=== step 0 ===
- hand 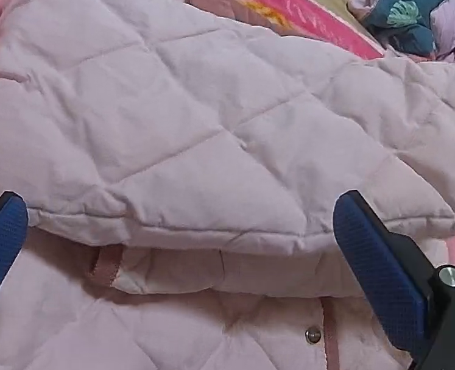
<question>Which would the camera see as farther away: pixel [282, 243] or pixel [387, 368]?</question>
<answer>Pixel [387, 368]</answer>
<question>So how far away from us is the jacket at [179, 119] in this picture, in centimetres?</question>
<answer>19.6 centimetres</answer>
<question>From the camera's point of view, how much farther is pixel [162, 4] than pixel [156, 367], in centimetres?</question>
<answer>4.0 centimetres</answer>
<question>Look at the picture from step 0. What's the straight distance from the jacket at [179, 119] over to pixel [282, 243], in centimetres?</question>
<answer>8.4 centimetres</answer>
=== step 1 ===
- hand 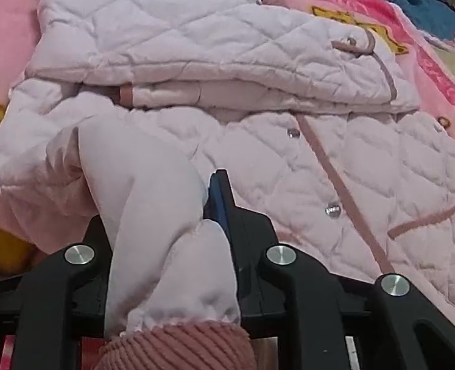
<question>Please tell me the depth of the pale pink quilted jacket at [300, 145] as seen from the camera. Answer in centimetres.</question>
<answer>37.5 centimetres</answer>
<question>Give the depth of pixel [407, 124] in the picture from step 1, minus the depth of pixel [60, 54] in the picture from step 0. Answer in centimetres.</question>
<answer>27.8 centimetres</answer>
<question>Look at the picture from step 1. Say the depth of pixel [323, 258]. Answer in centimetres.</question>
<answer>28.5 centimetres</answer>
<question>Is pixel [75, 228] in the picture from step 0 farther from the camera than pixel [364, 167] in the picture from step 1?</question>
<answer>No</answer>
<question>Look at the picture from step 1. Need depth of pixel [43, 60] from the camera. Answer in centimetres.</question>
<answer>30.4 centimetres</answer>
